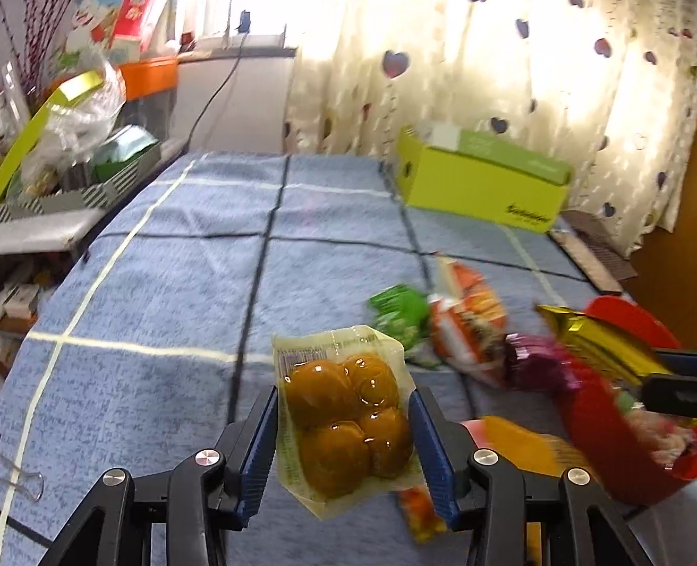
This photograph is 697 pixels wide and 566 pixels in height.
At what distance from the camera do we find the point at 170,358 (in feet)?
0.656

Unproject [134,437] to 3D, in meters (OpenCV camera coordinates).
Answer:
(-0.131, 0.091, 0.151)

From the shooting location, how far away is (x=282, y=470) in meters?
0.099

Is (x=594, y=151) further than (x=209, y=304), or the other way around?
(x=594, y=151)

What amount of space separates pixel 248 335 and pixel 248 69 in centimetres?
68.6

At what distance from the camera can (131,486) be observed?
57 millimetres

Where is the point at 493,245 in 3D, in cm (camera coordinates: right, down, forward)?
(19.4, -5.4, 40.6)

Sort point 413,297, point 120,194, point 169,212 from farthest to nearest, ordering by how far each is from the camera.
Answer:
point 120,194 > point 169,212 > point 413,297

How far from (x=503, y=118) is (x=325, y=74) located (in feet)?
1.377

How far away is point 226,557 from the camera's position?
0.112 metres

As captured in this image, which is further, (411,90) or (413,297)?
(411,90)

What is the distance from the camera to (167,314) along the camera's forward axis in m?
0.230

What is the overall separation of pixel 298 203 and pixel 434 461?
1.212 feet

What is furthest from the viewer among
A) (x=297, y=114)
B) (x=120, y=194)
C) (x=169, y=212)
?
(x=297, y=114)

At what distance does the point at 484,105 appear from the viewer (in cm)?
64.7

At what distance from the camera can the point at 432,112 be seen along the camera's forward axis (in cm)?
64.1

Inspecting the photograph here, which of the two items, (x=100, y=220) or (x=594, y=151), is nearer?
(x=100, y=220)

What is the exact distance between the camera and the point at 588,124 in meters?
0.639

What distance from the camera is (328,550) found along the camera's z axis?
0.126 metres

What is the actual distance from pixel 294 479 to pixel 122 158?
56.0cm

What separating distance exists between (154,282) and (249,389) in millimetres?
143

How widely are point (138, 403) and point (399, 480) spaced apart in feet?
0.555

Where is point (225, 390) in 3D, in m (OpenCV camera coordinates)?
(-0.079, 0.068, 0.191)
